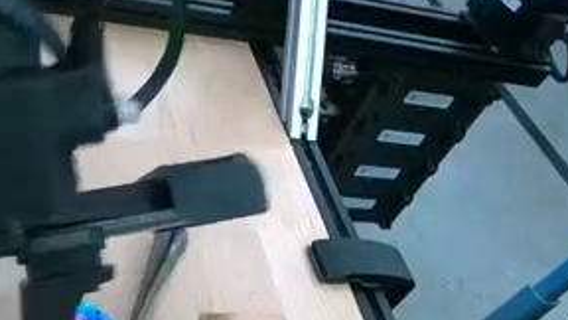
Q: how far away is pixel (472,143) from the camera in this shot
Answer in centimetres. Leave out the unit.
A: 220.8
Q: how far away is pixel (273,281) from the camera in this shot
Answer in centimetres. Leave out the unit.
A: 32.9
Q: how far away is pixel (440,315) from the camera in this shot
Answer in centimetres. Leave out the unit.
A: 153.9
Q: how far away is pixel (363,20) from the camera in this shot
Answer in centimetres. Leave out the unit.
A: 56.9
Q: how far away is pixel (525,149) from the camera in this shot
Answer in centimetres. Leave out the unit.
A: 229.6
Q: how far away is pixel (284,295) from the camera in this shot
Answer in centimetres. Leave out the unit.
A: 32.5
Q: distance from camera to pixel (308,58) in centimetres? Leave out the unit.
A: 44.4
